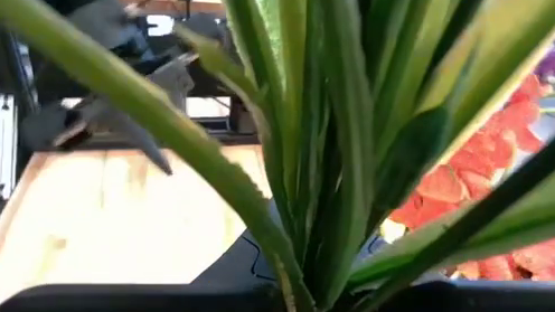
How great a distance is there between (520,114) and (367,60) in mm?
177

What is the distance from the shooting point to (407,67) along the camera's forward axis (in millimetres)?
68

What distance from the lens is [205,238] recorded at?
49.2cm

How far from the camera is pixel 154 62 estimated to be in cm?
29.7

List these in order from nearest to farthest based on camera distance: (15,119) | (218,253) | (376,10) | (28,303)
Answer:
1. (28,303)
2. (376,10)
3. (218,253)
4. (15,119)

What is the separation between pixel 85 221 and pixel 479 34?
531 mm

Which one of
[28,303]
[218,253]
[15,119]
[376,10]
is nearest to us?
[28,303]

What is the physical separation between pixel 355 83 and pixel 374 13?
0.50 inches

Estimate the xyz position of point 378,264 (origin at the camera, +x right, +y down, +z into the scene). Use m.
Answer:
(0.018, 0.019, 0.065)

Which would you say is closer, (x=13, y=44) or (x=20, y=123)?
(x=13, y=44)

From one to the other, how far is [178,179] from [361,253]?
1.780 feet

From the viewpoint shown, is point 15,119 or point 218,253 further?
point 15,119

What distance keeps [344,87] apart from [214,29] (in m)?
0.26

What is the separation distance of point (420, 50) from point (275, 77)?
0.03m

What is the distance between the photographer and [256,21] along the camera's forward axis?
0.07 meters

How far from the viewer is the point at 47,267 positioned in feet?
1.41

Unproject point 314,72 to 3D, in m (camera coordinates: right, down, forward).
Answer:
(0.007, -0.016, 0.067)

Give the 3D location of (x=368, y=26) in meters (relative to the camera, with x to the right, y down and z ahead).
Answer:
(0.016, -0.023, 0.064)

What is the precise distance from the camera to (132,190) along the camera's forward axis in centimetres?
55.0

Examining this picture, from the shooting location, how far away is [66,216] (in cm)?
49.5

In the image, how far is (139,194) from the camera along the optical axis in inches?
21.44

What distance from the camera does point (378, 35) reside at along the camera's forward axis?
0.212ft
